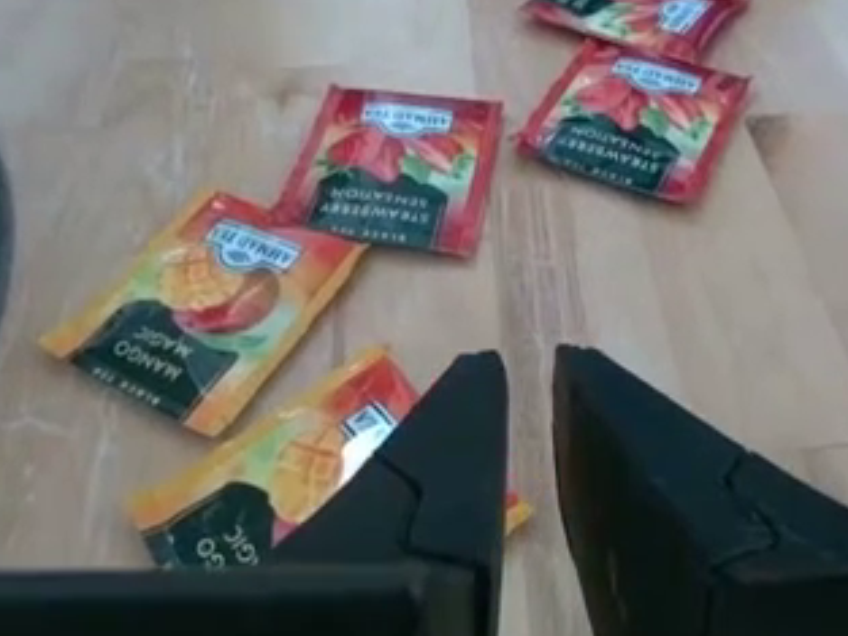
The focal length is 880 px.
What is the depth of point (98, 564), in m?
0.204
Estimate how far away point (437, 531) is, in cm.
6.2
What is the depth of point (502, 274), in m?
0.262
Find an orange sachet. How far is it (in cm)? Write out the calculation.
Position in the image: (285, 480)
Edge pixels: (152, 555), (415, 387)
Span in pixels = √((415 − 152)² + (555 − 387)²) = 312 px
Physical span ≈ 7.4 cm
Distance = focal length × physical span / span in pixels = 880 × 7.4 / 312 = 20.9 cm
